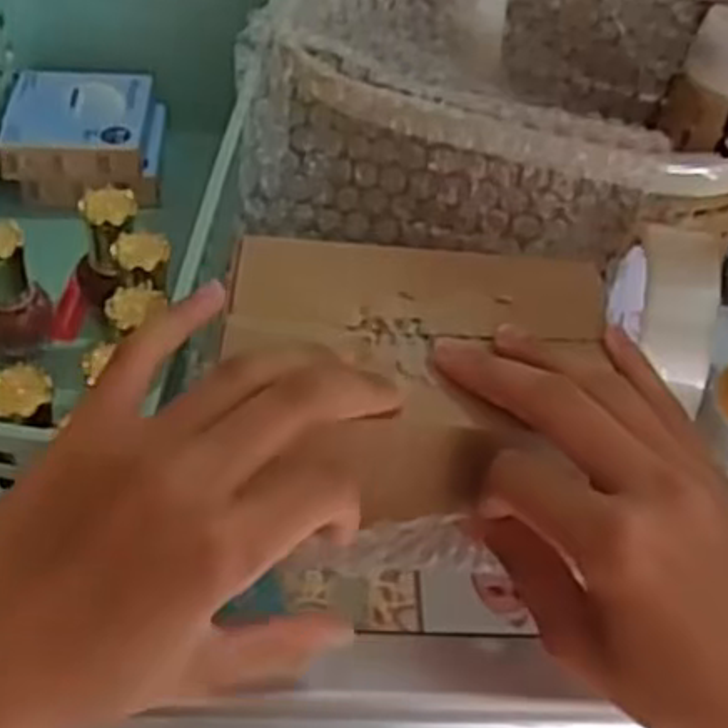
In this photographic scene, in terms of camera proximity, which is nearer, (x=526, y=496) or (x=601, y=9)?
(x=526, y=496)

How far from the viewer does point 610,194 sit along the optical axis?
409mm

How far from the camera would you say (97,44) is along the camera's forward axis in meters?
0.529

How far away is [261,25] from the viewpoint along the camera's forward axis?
0.432m

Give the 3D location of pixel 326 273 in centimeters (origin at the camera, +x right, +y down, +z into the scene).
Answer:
(-1.3, -3.1, 36.7)

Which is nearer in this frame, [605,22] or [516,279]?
[516,279]

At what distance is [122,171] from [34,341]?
10.3cm

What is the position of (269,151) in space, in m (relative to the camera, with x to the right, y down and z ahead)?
(-0.038, -0.085, 0.429)

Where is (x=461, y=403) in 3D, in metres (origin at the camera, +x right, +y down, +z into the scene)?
(0.030, 0.012, 0.334)

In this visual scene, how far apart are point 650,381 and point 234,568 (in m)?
0.152

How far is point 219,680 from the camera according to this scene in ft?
1.002

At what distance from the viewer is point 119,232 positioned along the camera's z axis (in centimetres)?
41.5

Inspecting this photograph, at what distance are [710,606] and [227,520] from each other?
0.436ft

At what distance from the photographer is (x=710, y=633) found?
29.0 centimetres

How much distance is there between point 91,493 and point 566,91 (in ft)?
1.119

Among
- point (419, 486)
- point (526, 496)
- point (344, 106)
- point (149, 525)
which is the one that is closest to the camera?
point (149, 525)

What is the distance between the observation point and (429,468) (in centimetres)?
33.9

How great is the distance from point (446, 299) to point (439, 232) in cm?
6.2

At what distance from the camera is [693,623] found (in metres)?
0.288

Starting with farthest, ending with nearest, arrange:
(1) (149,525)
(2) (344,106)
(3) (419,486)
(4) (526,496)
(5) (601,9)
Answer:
(5) (601,9) > (2) (344,106) > (3) (419,486) > (4) (526,496) > (1) (149,525)

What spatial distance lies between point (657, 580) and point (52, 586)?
0.523ft

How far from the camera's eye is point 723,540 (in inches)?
11.79
